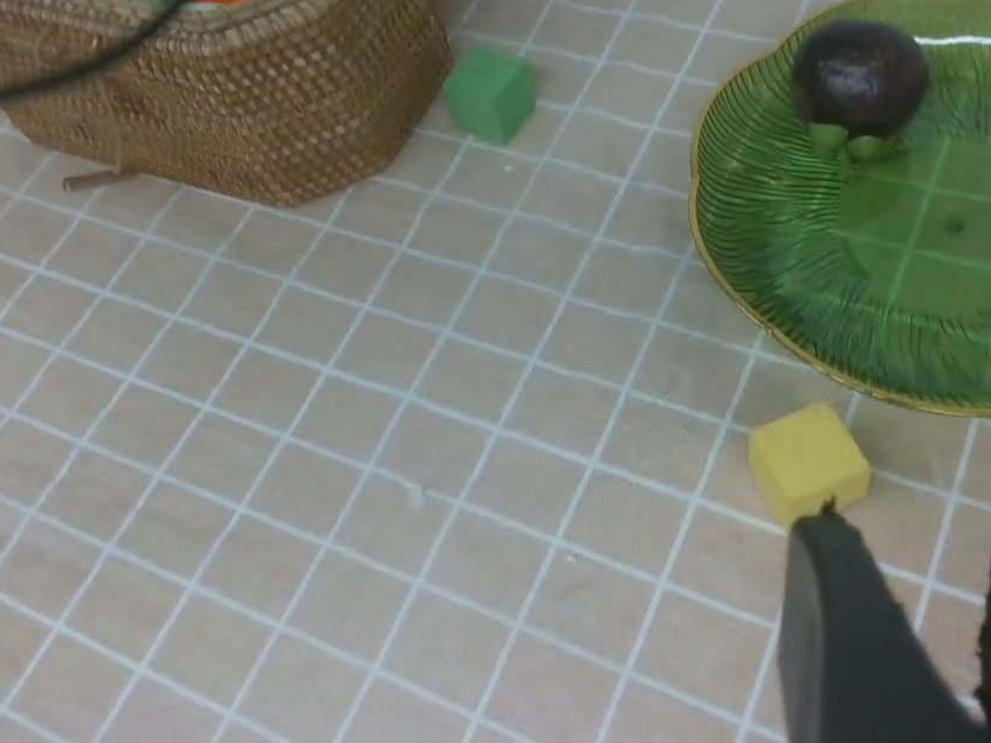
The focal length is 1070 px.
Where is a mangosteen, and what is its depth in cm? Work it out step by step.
Pixel: (862, 64)
Opposite edges: (849, 152), (868, 20)
Span in pixels = sqrt((868 - 849)^2 + (152 - 20)^2) = 133 px
Actual span: about 6.2 cm
Depth = focal length * actual span / span in pixels = 1070 * 6.2 / 133 = 49.9 cm
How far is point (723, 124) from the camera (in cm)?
52.6
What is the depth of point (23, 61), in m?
0.57
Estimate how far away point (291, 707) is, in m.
0.44
